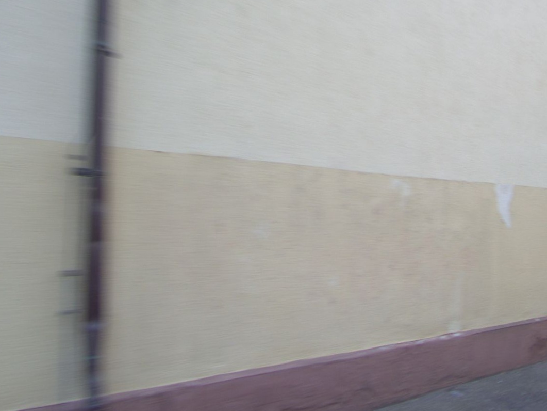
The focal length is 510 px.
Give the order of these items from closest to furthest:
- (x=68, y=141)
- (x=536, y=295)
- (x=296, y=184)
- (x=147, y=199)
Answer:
(x=68, y=141) < (x=147, y=199) < (x=296, y=184) < (x=536, y=295)

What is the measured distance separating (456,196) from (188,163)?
2462 mm

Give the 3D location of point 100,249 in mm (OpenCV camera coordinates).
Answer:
(-901, 219, 2708)

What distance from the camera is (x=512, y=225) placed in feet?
15.8

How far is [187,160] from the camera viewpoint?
122 inches

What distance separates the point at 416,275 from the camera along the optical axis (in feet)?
13.5

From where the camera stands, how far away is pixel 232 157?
3224 millimetres

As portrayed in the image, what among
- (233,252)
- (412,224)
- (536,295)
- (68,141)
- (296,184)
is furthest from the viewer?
(536,295)

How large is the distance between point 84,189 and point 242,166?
980mm

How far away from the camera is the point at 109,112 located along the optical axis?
2.84 m

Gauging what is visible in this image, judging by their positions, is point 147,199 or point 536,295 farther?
point 536,295

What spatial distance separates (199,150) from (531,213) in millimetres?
3573

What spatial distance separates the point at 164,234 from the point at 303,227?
0.99m

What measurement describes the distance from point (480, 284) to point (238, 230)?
251cm

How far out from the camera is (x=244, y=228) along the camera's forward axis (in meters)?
3.27

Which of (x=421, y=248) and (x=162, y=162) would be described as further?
(x=421, y=248)

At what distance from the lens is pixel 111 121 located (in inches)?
106

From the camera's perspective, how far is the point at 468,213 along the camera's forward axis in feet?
14.6

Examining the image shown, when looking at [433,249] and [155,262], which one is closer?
[155,262]

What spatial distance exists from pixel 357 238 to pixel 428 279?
843mm

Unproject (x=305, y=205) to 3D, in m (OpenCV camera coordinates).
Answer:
(0.22, 0.00, 3.55)

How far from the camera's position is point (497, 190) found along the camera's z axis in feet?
15.3

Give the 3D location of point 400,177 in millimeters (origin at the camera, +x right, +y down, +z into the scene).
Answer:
(1010, -210, 4023)
